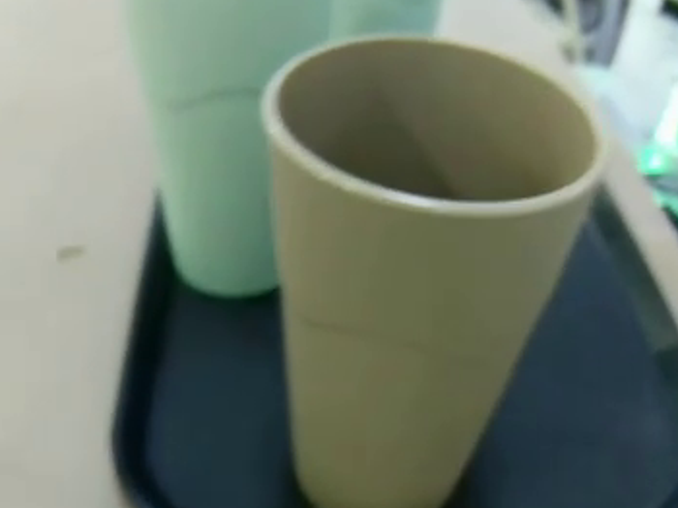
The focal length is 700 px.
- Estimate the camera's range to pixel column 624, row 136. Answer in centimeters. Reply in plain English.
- About 76 centimeters from the camera.
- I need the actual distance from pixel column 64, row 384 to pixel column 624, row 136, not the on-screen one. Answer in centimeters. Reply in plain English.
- It comes to 68 centimeters.
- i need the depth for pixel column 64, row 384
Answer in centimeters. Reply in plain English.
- I'd say 29 centimeters.
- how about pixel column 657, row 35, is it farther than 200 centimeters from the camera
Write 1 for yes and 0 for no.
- 0
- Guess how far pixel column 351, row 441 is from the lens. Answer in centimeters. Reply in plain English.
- Roughly 20 centimeters.
